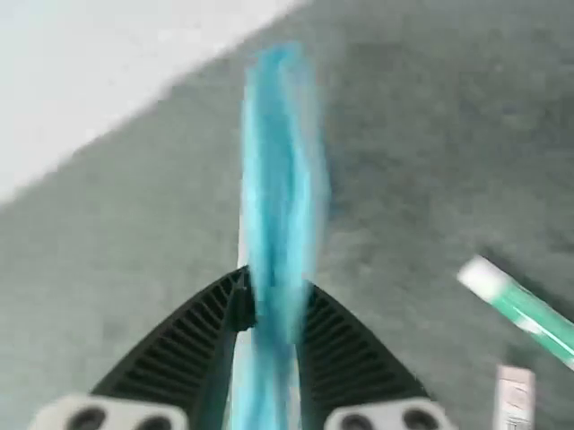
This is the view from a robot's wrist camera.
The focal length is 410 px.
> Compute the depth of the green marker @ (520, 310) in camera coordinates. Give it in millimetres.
199
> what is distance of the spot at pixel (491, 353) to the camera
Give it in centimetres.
21.2
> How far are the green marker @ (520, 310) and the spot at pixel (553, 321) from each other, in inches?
0.6
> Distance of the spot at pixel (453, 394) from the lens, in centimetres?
21.8
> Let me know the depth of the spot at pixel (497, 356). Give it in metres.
0.211
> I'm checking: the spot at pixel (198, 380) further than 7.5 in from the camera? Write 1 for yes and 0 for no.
0
